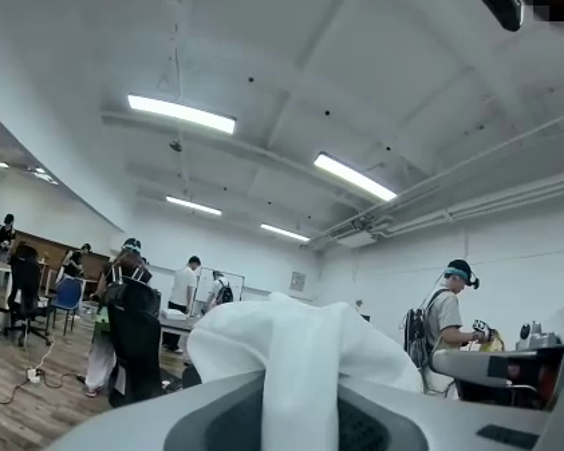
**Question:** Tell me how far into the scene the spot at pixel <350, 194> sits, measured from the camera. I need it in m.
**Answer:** 4.205 meters

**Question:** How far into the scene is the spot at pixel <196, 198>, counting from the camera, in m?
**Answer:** 5.321 meters

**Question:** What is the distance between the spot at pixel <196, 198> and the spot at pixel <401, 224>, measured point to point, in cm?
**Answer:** 492.7 centimeters

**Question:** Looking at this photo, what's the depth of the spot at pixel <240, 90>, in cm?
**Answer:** 273.9 centimeters

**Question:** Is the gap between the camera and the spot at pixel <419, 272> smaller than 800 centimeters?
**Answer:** Yes

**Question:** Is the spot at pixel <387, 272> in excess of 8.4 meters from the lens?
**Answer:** No

